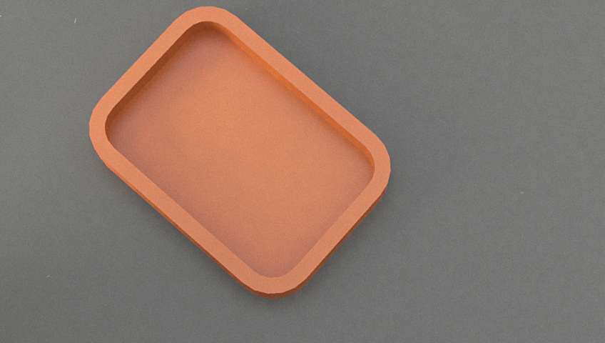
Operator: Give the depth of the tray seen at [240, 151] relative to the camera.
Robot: 660 mm
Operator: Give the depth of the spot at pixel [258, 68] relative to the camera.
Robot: 669 mm
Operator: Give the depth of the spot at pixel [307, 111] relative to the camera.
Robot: 664 mm
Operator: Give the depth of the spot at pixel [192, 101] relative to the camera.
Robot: 666 mm
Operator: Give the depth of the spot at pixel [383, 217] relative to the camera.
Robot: 656 mm
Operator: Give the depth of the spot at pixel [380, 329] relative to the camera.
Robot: 645 mm
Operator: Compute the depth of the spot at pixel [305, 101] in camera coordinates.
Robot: 663 mm
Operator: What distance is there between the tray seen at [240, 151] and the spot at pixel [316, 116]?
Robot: 38 mm
